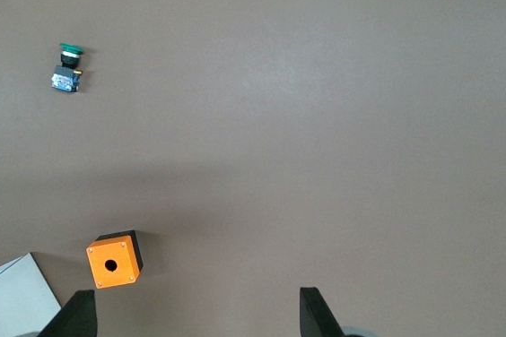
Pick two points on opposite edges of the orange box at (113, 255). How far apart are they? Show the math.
Actual size ≈ 8.8 cm
Edge pixels: (109, 236), (121, 285)
Apparent size = √((121 - 109)² + (285 - 236)²) = 50 px
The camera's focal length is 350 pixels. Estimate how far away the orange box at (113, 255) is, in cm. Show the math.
Distance from the camera = focal length · actual size / apparent size = 350 · 8.8 / 50 = 61.6 cm
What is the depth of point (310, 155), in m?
0.64
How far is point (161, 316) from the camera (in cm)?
69.6
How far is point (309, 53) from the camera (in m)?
0.61
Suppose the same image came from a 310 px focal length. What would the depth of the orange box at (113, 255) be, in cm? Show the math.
Distance from the camera = focal length · actual size / apparent size = 310 · 8.8 / 50 = 54.6 cm
